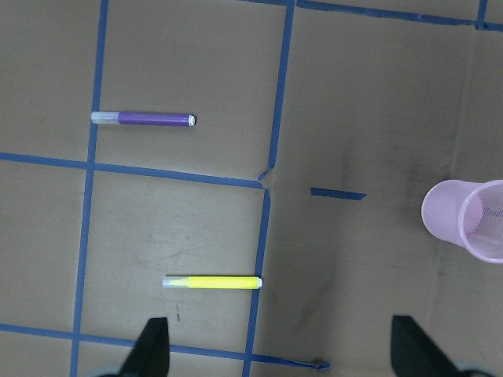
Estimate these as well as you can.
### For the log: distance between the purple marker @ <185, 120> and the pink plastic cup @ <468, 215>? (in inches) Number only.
15.4

